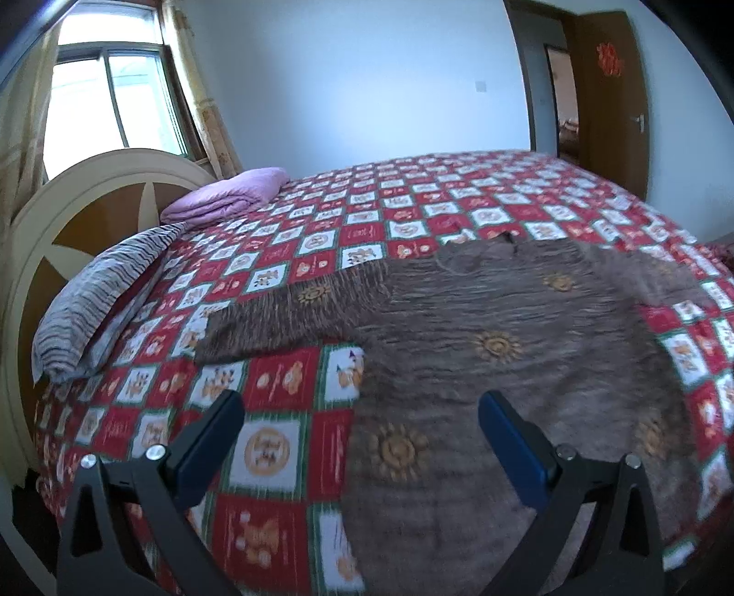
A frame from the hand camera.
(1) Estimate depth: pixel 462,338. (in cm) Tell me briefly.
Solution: Measured from the camera, pixel 462,338 is 29.7 centimetres away.
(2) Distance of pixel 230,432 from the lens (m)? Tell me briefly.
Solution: The distance between the lens and pixel 230,432 is 0.092 metres.
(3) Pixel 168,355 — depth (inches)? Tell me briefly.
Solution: Pixel 168,355 is at a depth of 15.3 inches.
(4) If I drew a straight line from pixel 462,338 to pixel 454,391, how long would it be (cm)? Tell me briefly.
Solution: As the crow flies, pixel 462,338 to pixel 454,391 is 7.1 centimetres.
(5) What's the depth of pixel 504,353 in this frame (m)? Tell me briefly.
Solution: The estimated depth of pixel 504,353 from the camera is 0.267 metres.
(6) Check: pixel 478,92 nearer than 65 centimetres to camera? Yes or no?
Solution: no
